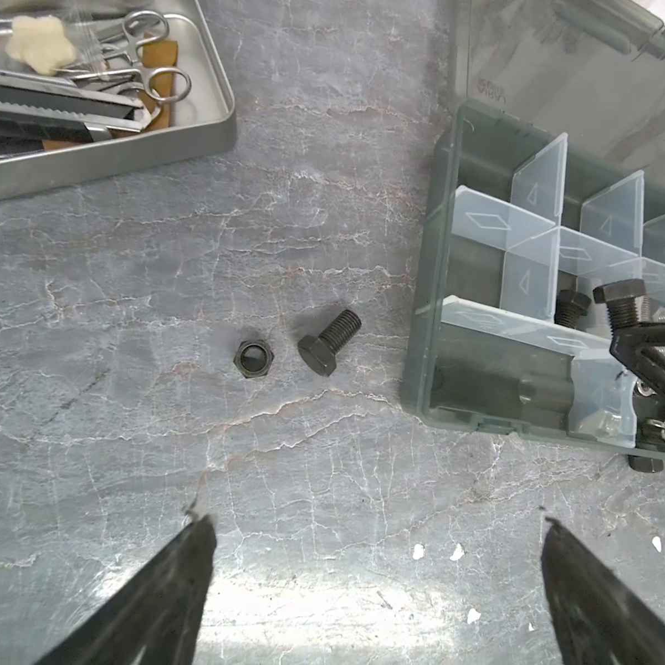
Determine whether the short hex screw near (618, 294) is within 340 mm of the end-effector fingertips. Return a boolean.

true

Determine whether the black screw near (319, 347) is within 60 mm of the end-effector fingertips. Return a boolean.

false

